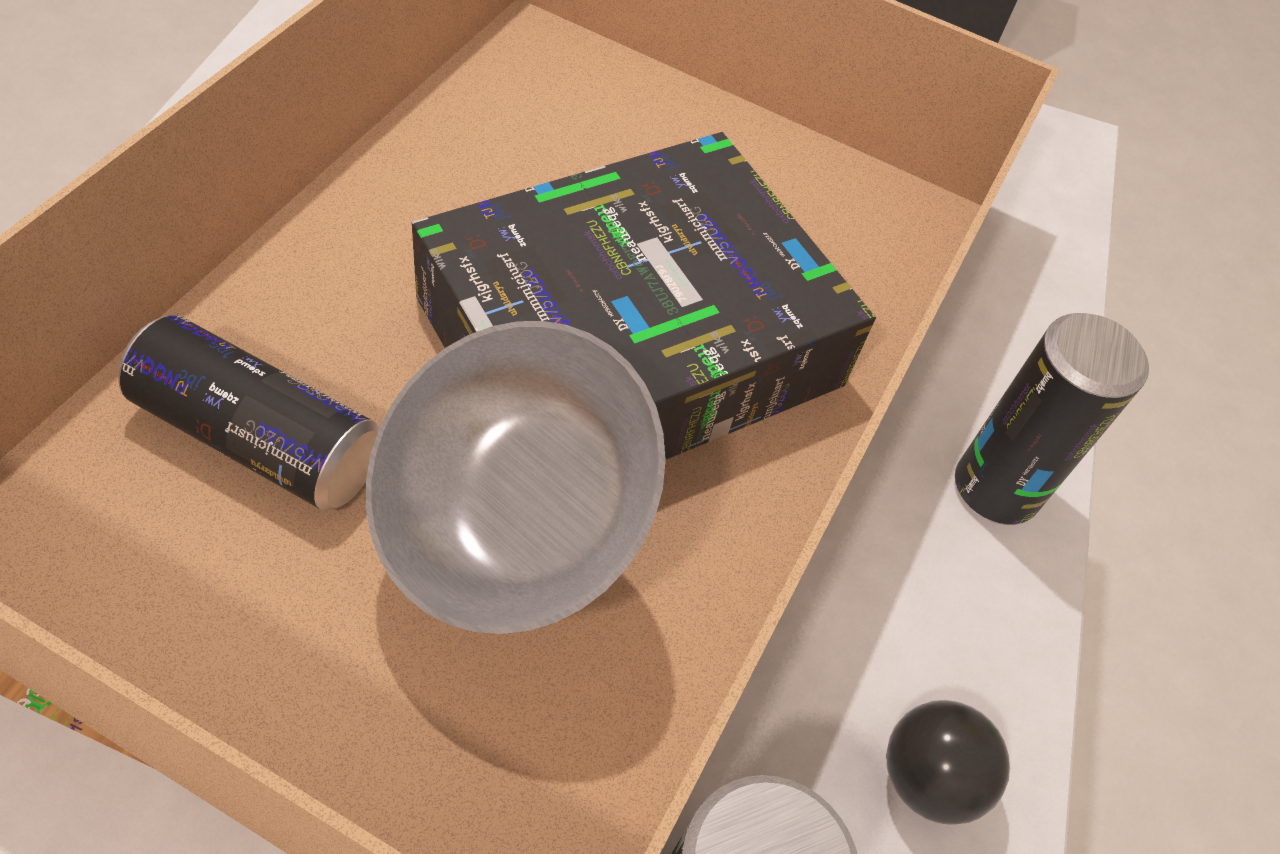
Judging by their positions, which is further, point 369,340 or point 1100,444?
point 1100,444

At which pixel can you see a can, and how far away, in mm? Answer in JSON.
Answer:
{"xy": [248, 410], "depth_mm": 557}

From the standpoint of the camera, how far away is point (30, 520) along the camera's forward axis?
0.563 m

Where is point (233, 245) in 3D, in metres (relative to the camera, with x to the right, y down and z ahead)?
(-0.250, -0.112, 0.677)

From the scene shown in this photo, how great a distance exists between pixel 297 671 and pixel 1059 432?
1.306 ft

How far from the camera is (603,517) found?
1.717 feet

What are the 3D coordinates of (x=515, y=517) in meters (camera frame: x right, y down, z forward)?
(-0.061, 0.044, 0.537)

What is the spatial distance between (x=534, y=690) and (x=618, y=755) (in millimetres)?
52

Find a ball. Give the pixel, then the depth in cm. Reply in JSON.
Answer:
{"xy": [948, 762], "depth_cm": 49.8}

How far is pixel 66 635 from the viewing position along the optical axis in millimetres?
531

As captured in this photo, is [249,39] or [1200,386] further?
[1200,386]

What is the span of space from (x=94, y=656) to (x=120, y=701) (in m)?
0.129

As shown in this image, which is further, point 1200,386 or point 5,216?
point 1200,386

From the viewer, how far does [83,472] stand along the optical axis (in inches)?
22.90

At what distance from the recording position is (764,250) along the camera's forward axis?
2.113 feet

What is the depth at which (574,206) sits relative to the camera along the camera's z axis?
0.645 metres

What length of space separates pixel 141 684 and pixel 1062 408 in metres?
0.466

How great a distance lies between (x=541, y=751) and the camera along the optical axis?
0.528 m

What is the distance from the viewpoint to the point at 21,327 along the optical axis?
549mm
